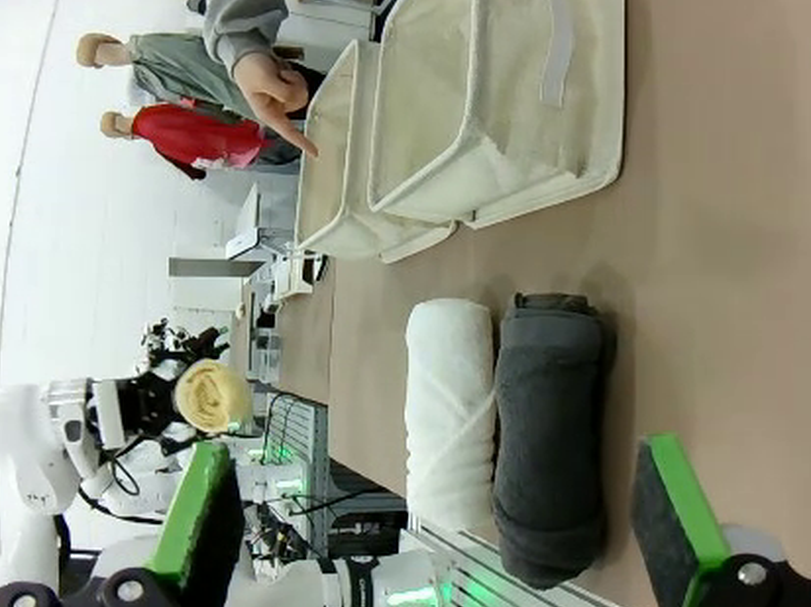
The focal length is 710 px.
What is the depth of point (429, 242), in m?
0.881
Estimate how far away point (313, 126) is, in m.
1.039
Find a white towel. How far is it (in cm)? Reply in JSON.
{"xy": [450, 403], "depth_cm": 64.0}
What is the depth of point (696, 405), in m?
0.425
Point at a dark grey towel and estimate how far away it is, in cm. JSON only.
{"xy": [554, 340], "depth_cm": 48.6}
